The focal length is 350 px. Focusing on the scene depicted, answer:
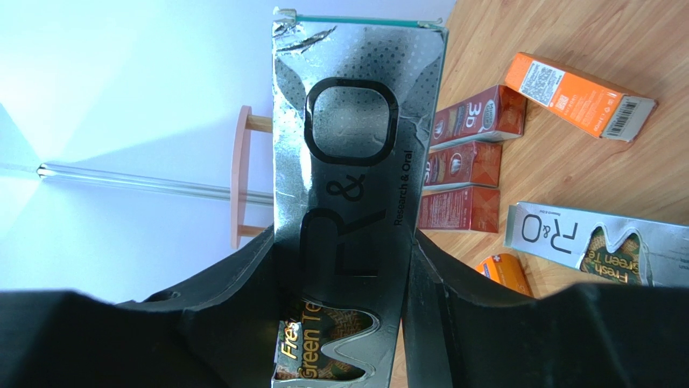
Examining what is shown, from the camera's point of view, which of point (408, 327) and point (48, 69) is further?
point (48, 69)

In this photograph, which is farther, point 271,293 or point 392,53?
point 271,293

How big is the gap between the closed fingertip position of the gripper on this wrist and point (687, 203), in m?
0.258

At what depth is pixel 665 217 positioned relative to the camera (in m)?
0.251

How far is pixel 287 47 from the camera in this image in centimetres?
9.1

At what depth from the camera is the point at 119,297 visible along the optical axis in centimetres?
86.0

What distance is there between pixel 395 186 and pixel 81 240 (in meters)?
1.082

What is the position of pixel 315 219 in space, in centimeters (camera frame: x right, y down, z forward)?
(-0.7, 0.8, 10.6)

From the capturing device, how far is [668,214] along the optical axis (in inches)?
9.84

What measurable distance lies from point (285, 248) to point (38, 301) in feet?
0.257

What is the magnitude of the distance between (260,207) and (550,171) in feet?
2.915

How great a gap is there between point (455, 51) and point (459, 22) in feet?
0.168

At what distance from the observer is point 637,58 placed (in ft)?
0.943

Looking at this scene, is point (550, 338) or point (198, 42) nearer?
point (550, 338)

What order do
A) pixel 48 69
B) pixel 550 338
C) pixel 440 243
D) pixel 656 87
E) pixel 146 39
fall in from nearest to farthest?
1. pixel 550 338
2. pixel 656 87
3. pixel 440 243
4. pixel 146 39
5. pixel 48 69

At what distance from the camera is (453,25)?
0.630m

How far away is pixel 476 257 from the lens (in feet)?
1.538

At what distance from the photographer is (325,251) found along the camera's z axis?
0.360ft

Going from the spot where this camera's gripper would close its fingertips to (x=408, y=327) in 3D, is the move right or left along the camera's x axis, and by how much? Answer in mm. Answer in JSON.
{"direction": "right", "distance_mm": 22}

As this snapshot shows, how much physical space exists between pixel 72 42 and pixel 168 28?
0.208 m

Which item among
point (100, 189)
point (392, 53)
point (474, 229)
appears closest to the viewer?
point (392, 53)

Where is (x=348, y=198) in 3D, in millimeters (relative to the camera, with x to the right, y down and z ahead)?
(3, 2, 103)

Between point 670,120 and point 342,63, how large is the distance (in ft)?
0.973

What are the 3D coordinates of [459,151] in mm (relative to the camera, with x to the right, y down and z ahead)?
(164, -57, 477)

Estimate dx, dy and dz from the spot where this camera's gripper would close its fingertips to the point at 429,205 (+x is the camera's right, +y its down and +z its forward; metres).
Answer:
(0.141, 0.002, 0.395)

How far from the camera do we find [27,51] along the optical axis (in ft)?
2.341

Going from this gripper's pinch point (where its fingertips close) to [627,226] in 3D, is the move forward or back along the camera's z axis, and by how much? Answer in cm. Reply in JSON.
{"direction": "forward", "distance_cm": 8.8}
